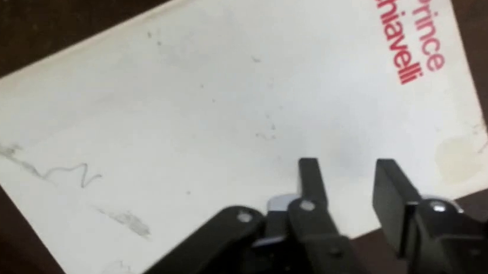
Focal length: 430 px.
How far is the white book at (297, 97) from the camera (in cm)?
17.8
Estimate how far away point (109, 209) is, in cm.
18.6
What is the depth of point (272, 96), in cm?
17.6
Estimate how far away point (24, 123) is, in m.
0.169
